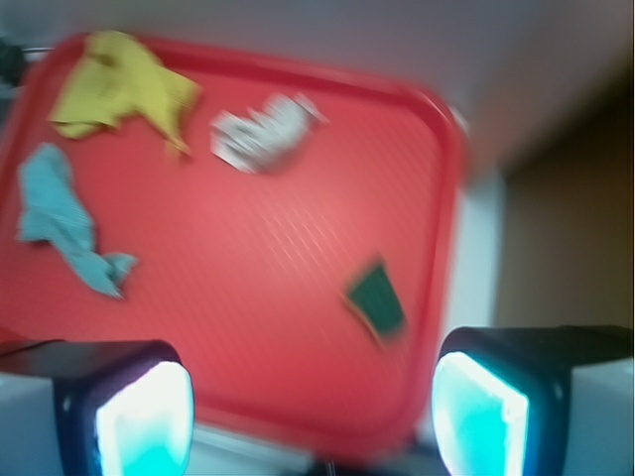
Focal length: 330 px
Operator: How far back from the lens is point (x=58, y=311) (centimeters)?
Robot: The depth is 27.4 centimetres.
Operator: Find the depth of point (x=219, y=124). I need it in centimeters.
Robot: I'd say 29.9 centimetres.
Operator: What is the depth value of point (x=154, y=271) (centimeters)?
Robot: It's 28.1 centimetres away.
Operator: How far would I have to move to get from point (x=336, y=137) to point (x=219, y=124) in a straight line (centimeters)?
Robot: The distance is about 10.9 centimetres.
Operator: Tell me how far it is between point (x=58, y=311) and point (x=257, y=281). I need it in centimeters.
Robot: 17.8 centimetres
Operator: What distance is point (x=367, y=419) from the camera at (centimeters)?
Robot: Roughly 26.4 centimetres from the viewpoint.
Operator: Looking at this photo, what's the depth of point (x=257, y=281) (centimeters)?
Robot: It's 28.1 centimetres away.
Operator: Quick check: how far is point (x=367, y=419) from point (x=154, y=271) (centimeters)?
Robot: 21.9 centimetres or so.
